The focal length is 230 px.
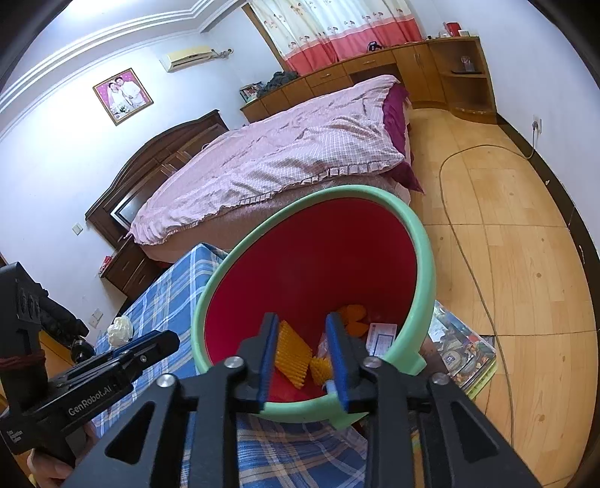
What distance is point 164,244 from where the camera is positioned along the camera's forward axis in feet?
4.216

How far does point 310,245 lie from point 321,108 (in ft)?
3.983

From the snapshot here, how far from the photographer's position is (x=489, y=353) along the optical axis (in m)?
0.247

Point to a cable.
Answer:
(451, 226)

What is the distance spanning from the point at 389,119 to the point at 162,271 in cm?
197.0

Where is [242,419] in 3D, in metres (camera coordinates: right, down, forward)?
(-0.050, 0.136, 0.159)

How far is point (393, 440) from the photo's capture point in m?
0.042

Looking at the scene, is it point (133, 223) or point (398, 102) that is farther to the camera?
point (133, 223)

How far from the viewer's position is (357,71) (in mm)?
1906

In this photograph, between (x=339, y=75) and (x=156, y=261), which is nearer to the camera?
(x=156, y=261)

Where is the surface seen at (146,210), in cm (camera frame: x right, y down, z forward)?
(-129.7, -42.4, 158.4)

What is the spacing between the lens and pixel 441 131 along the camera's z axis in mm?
1394

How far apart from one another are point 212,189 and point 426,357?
98.7 cm

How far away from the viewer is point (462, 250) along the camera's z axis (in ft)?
2.423

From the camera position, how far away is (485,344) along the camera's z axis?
26.0 cm

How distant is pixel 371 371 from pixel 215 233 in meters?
0.941

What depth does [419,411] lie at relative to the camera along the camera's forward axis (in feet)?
0.200

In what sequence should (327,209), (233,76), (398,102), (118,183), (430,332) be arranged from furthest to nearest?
(233,76), (118,183), (398,102), (430,332), (327,209)
